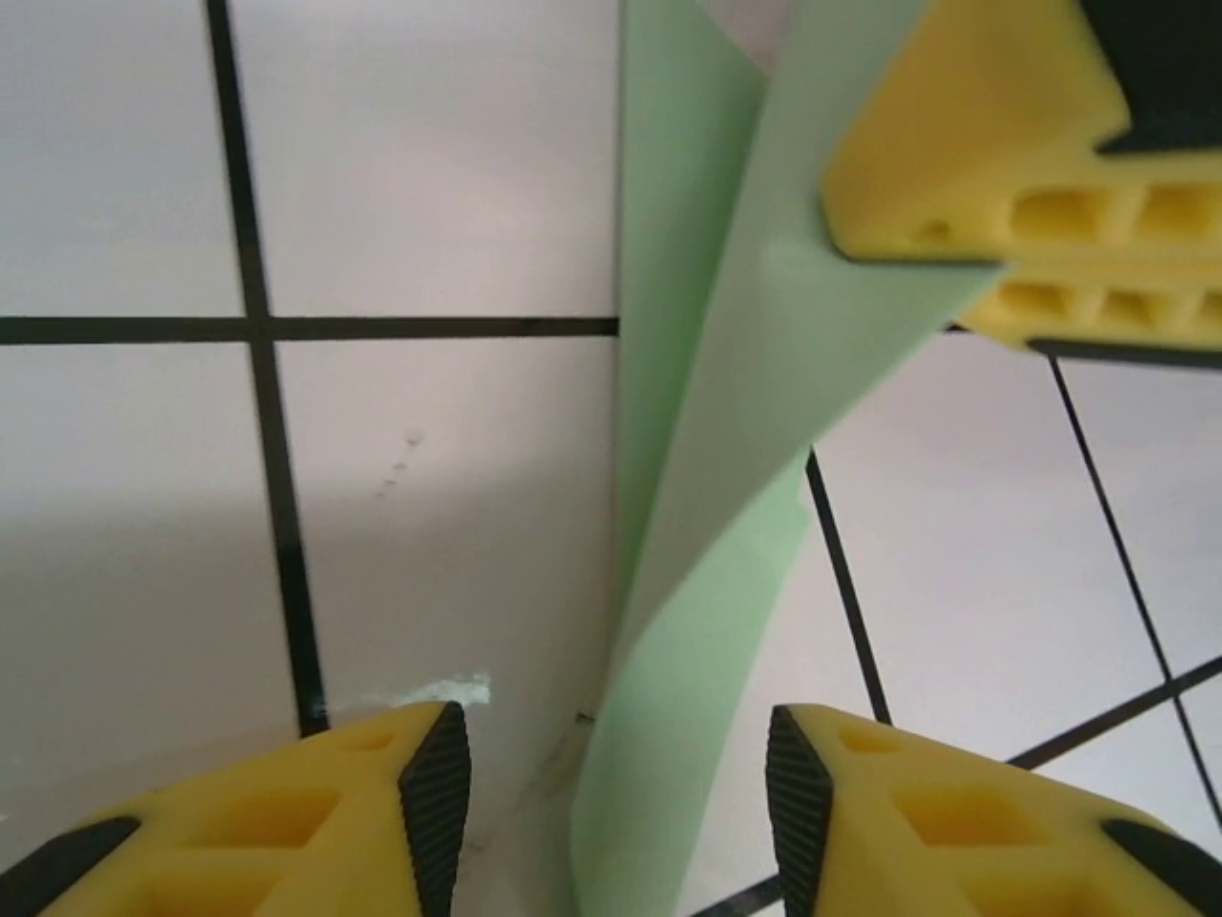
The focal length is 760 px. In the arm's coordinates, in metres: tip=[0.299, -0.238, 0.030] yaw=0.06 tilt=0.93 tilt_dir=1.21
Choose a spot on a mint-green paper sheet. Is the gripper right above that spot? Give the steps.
Mint-green paper sheet: at (753, 335)
Spot straight below the gripper: (543, 738)
Error right in the picture: about 0.015 m
Error up in the picture: about 0.055 m
Picture right, in the arm's axes = (cos(yaw), sin(yaw)) = (cos(0.06), sin(0.06)) = (0.998, 0.060)
Picture up, in the arm's axes = (-sin(yaw), cos(yaw)) = (-0.060, 0.998)
Move = error right * picture right + error up * picture up = 0.015 * (0.998, 0.060) + 0.055 * (-0.060, 0.998) = (0.012, 0.056) m
Goal = tip + move = (0.299, -0.238) + (0.012, 0.056) = (0.311, -0.182) m
Length of the move = sqrt(0.012^2 + 0.056^2) = 0.057 m
Lined up (within 0.02 m)? 0.057 >= 0.02, so no
